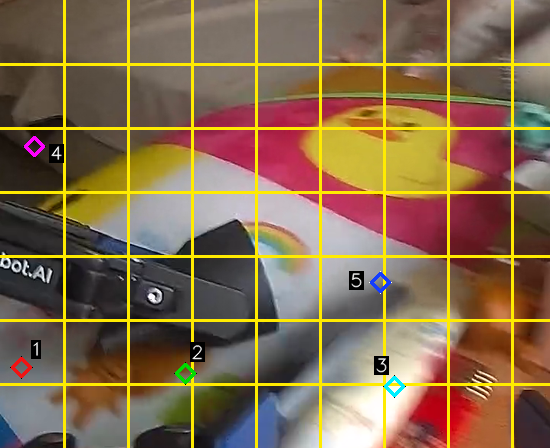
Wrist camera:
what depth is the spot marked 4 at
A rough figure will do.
About 127 cm
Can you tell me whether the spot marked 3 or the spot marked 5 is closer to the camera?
The spot marked 3
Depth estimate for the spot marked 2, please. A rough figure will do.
About 23 cm
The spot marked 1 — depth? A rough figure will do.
About 24 cm
